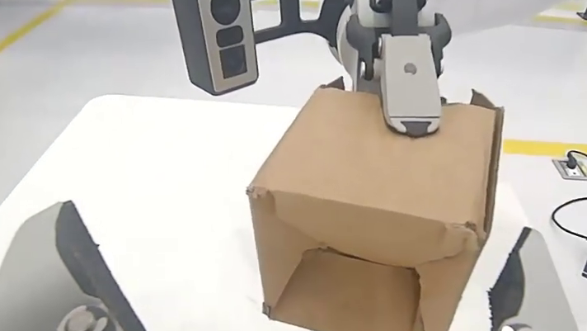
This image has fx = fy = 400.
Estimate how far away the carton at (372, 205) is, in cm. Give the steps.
Real size ≈ 7.6 cm
Opposite edges: (257, 175), (486, 236)
Apparent size = √((486 − 257)² + (236 − 175)²) = 237 px
Depth = focal length × real size / apparent size = 400 × 7.6 / 237 = 12.8 cm
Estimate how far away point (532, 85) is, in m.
2.01
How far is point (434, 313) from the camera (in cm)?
15.2
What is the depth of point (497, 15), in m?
0.28
